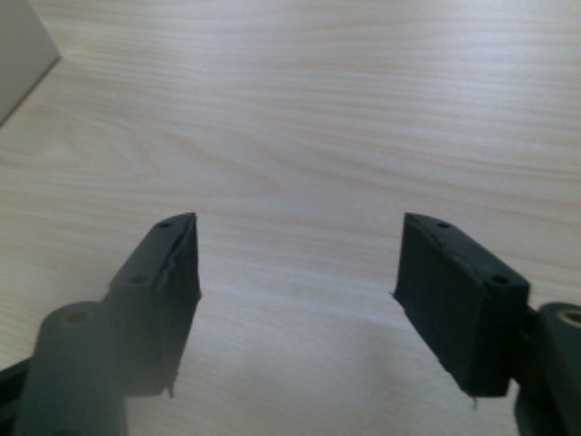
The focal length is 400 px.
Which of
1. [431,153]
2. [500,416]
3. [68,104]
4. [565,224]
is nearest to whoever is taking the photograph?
[500,416]

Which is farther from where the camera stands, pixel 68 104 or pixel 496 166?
pixel 68 104

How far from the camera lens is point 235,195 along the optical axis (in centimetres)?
17.3

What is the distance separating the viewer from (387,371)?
13.5cm

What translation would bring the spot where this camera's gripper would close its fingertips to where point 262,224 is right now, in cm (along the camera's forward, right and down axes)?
(5.3, -1.3, -0.4)

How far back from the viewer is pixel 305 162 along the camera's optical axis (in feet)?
0.591

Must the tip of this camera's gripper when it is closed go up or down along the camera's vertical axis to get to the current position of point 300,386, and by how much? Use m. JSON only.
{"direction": "down", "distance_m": 0.050}

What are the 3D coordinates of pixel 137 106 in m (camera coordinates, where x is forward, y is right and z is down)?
(0.205, -0.082, -0.060)

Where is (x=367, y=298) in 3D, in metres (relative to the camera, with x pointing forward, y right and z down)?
(0.147, 0.028, 0.030)

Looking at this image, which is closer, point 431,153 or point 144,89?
point 431,153

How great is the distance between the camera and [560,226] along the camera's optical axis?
0.519 ft

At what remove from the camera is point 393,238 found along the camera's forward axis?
0.522ft

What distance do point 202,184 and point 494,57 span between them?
16.1 centimetres

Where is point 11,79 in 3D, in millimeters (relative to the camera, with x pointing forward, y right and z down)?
(204, -152, -76)

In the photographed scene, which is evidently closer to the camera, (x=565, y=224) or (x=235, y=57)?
(x=565, y=224)

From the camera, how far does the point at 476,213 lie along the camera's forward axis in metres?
0.163

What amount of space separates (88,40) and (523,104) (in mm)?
248

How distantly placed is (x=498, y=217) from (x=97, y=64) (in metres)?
0.226

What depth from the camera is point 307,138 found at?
18.7 centimetres

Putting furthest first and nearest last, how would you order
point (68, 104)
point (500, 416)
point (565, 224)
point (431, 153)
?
1. point (68, 104)
2. point (431, 153)
3. point (565, 224)
4. point (500, 416)

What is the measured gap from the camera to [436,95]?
7.72 inches

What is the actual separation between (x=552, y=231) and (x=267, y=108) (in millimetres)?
134

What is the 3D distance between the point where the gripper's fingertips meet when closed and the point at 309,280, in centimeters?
4.3

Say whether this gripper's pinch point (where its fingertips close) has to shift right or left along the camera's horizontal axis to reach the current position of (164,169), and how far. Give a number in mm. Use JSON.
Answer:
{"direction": "left", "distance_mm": 61}

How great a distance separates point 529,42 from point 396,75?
0.072 meters

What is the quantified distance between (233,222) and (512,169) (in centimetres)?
12.0

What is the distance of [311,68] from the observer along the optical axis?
0.212 m
